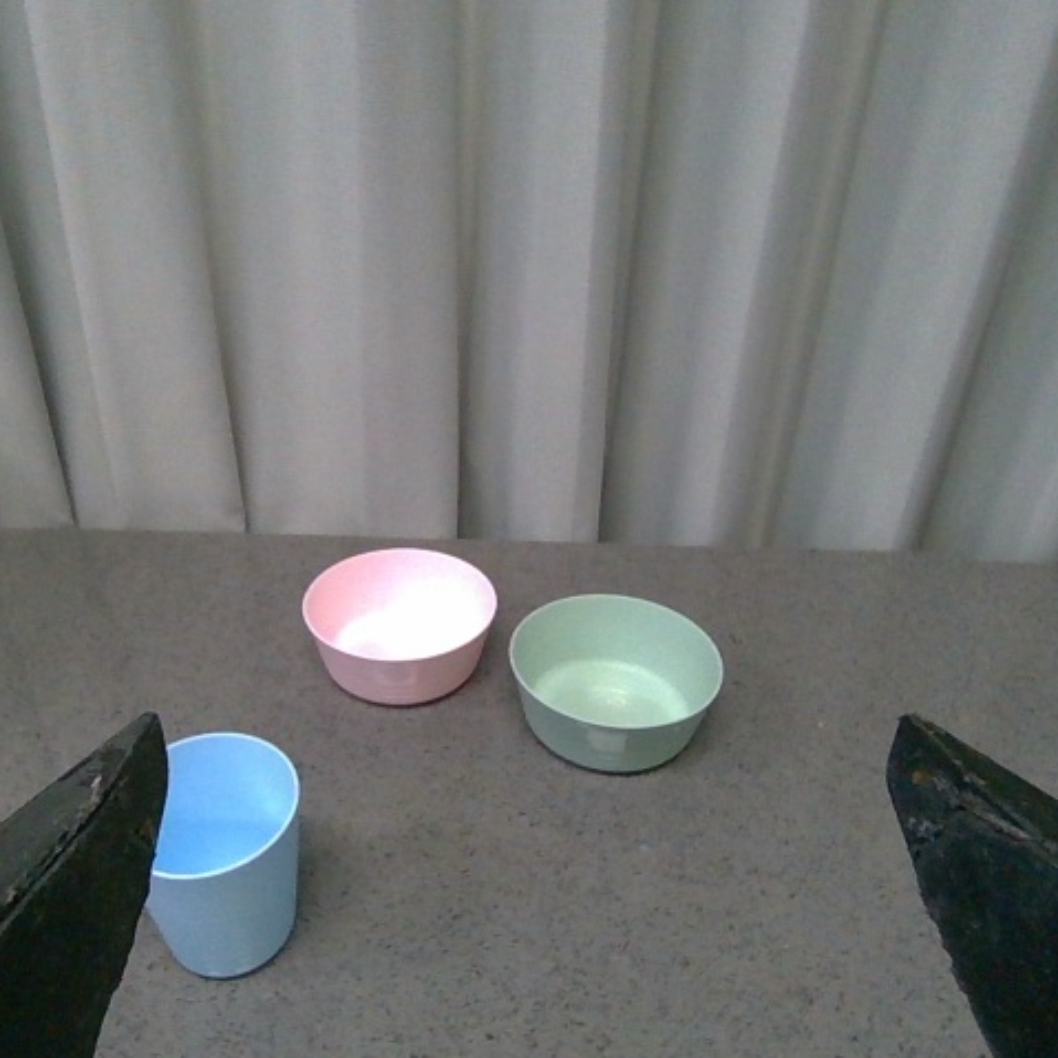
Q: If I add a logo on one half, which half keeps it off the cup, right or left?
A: right
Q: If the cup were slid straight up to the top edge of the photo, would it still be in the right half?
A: no
